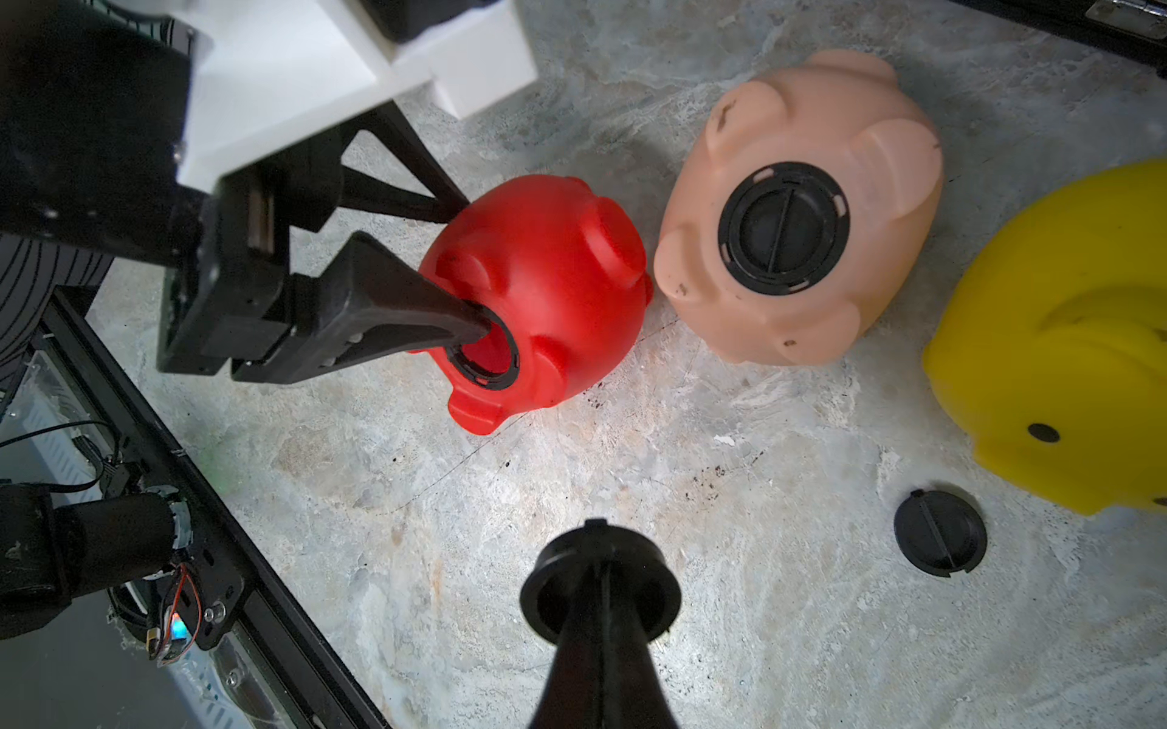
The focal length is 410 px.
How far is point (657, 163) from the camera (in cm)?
26.3
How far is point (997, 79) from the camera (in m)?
0.214
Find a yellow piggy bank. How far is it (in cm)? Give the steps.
Location: (1047, 350)
Opposite edges: (1045, 197), (1045, 497)
Span in pixels = 497 - 197 = 300 px
Real span: about 10.4 cm
Depth = focal length * real span / span in pixels = 410 * 10.4 / 300 = 14.2 cm
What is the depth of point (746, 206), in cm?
15.2
